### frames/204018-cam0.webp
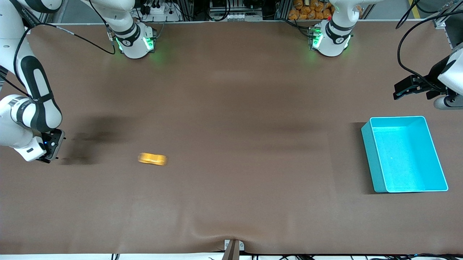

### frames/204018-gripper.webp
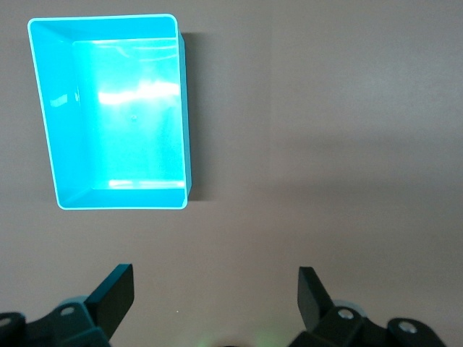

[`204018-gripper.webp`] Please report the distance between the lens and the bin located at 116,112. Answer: Approximately 56.7 cm
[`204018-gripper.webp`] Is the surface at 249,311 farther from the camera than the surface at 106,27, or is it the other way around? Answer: The surface at 249,311
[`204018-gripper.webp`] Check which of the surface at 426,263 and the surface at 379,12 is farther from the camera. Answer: The surface at 426,263
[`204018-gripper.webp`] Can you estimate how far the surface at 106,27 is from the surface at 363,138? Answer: Approximately 52.1 cm
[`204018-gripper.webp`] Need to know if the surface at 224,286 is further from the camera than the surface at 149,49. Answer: Yes
